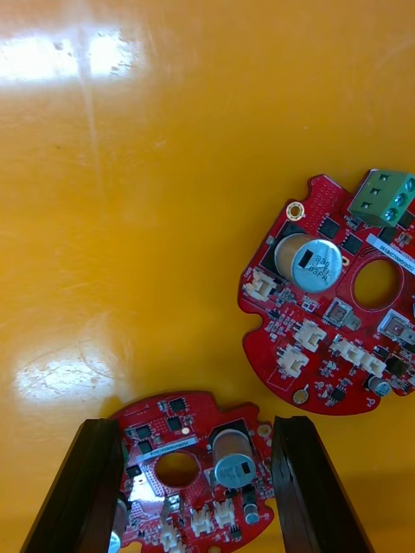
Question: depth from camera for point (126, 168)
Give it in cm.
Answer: 10.7

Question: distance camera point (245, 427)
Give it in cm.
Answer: 14.3

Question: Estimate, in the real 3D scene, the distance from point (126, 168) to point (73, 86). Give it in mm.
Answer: 27

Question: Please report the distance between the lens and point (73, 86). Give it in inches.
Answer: 3.8

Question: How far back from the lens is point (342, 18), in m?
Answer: 0.096

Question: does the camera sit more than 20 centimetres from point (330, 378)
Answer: nope

